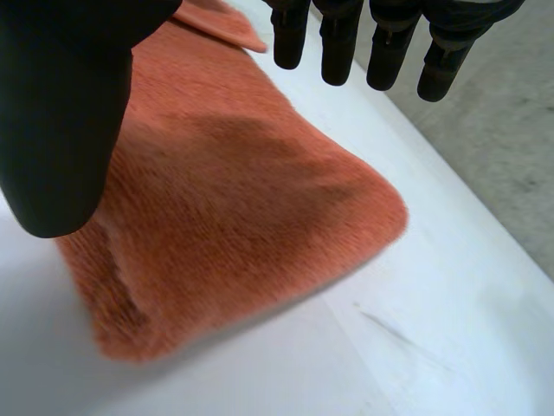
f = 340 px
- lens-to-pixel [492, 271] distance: 39.4 centimeters
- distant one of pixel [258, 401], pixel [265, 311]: pixel [265, 311]
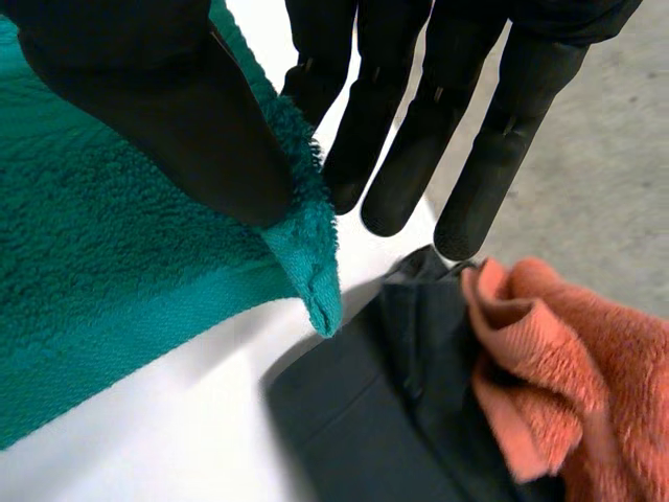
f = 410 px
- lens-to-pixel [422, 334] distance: 20.1 centimeters
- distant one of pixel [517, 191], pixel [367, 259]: pixel [517, 191]
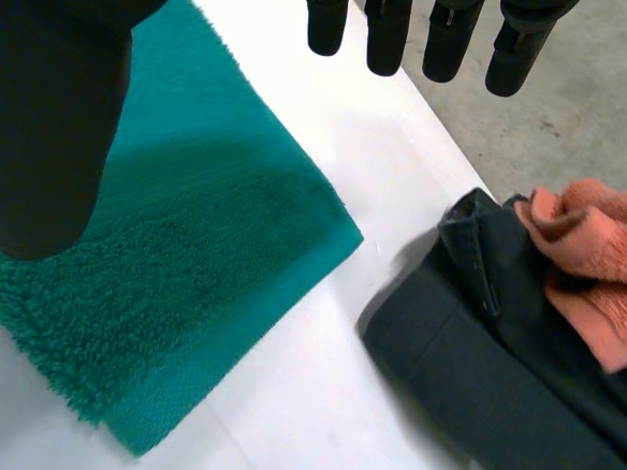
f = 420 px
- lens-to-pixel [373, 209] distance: 33.2 centimeters
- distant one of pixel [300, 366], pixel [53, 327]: pixel [300, 366]
